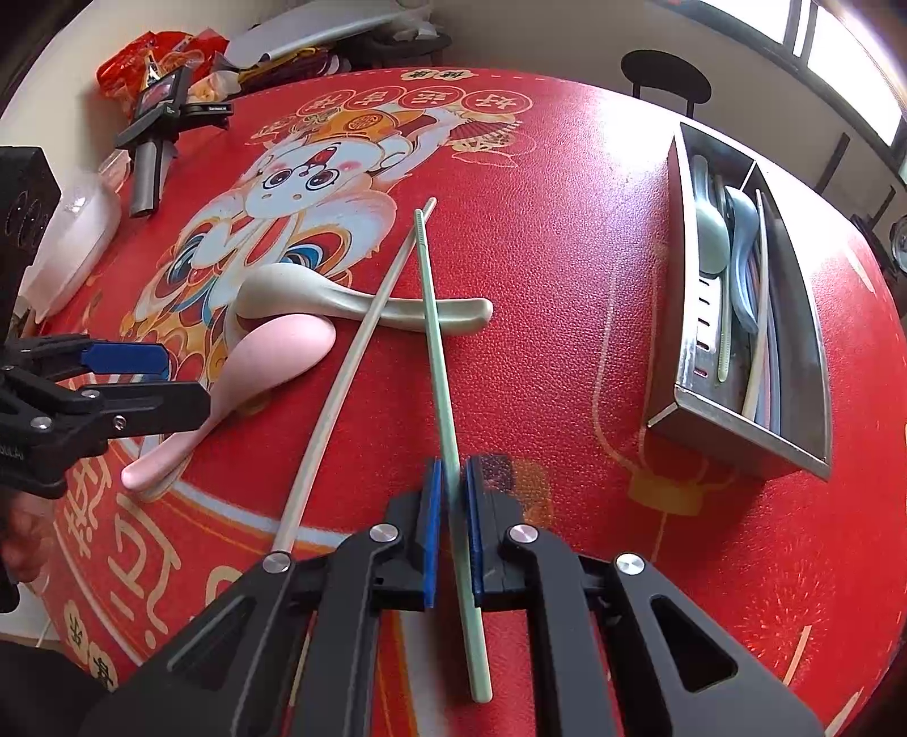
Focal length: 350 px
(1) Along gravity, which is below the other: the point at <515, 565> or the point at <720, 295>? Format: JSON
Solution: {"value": "point at <720, 295>"}
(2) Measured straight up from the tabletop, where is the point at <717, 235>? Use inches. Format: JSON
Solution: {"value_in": 0.7}
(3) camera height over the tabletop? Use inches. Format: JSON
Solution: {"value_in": 5.3}
